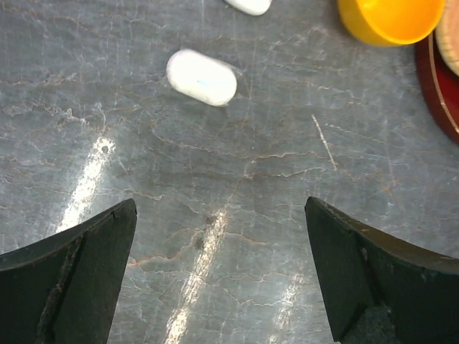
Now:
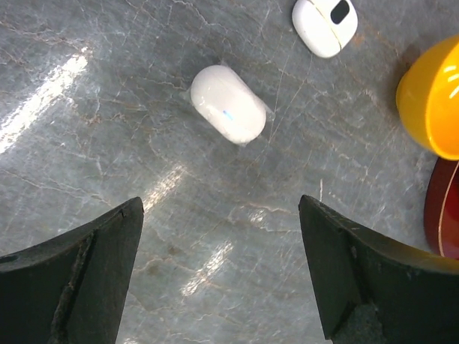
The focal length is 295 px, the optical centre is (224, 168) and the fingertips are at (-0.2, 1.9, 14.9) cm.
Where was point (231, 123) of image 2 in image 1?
[207, 88]
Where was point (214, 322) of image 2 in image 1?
[277, 281]
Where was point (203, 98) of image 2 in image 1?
[176, 77]
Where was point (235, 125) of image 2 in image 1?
[211, 88]
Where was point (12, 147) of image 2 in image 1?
[53, 170]
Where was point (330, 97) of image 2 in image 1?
[285, 44]
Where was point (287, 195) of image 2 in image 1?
[288, 138]
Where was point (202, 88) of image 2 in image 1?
[174, 70]
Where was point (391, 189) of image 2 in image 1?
[384, 103]
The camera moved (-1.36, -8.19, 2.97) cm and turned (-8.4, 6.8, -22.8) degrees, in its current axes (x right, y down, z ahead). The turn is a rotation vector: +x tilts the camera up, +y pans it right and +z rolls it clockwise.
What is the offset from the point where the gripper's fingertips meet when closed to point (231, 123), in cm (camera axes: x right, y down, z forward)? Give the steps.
Same point in image 1: (207, 88)
Lens distortion: small
Corrected for the turn = (207, 88) rotated by (8.4, -6.8, 22.8) degrees = (214, 32)
Disparity in y = 32 - 123 = -91 px
Pixels from centre = 32 - 168 = -136 px
Depth = (focal length * move down - pixels from centre * move ahead) / disparity = (295 * (-8.19) - (-136) * 2.97) / (-91) = (-2416.05 - (-403.92)) / (-91) = -2012.13 / (-91) = 22.1 cm
Right of the camera = (x - centre x) * depth / focal length = (231 - 224) * 22.1 / 295 = 0.5 cm
Down from the camera = (y - centre y) * depth / focal length = (123 - 168) * 22.1 / 295 = -3.4 cm
From the fingertips = (right, down, depth) - fingertips = (0.5, -3.4, 22.1) - (-0.2, 1.9, 14.9) = (0.7, -5.3, 7.2) cm
Would the fingertips close on that exact spot? no
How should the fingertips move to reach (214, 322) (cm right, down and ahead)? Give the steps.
Same point in image 1: (277, 281)
Lens distortion: small
Corrected for the turn = (277, 281) rotated by (8.4, -6.8, 22.8) degrees = (204, 238)
Disparity in y = 238 - 322 = -84 px
Pixels from centre = 238 - 168 = 70 px
Depth = (focal length * move down - pixels from centre * move ahead) / disparity = (295 * (-8.19) - 70 * 2.97) / (-84) = (-2416.05 - 207.9) / (-84) = -2623.95 / (-84) = 31.2 cm
Right of the camera ≈ -1.0 cm
Down from the camera ≈ 16.5 cm
From the fingertips = (right, down, depth) - fingertips = (-1.0, 16.5, 31.2) - (-0.2, 1.9, 14.9) = (-0.8, 14.6, 16.3) cm
Would the fingertips close on that exact spot? no
